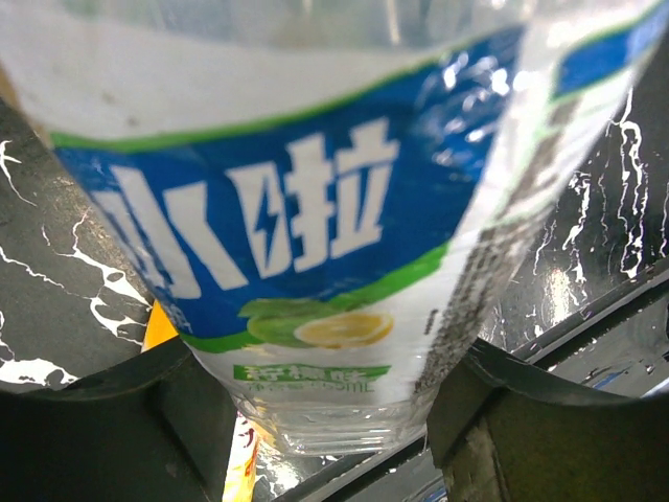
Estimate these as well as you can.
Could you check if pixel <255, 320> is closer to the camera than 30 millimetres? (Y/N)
N

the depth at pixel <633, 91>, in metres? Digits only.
0.278

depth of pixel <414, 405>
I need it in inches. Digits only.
3.9

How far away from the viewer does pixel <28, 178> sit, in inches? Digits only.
6.7

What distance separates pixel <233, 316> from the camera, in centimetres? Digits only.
6.7

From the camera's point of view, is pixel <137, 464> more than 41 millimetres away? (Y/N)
Y

